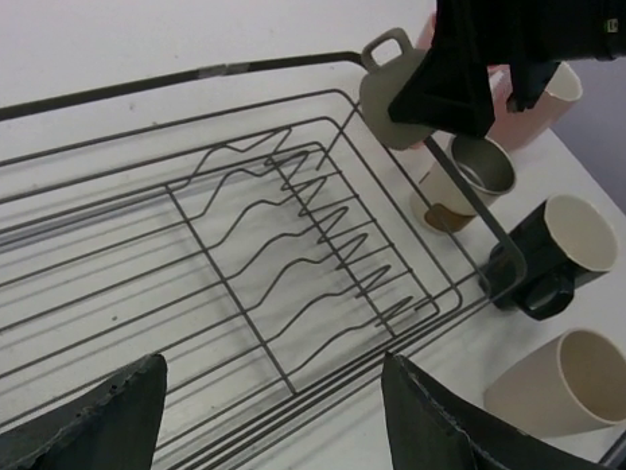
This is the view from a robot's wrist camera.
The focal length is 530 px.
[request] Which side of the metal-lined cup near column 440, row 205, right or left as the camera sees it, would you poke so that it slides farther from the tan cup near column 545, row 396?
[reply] Right.
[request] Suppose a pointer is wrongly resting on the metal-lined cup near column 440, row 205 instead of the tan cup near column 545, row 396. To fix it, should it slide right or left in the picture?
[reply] Right.
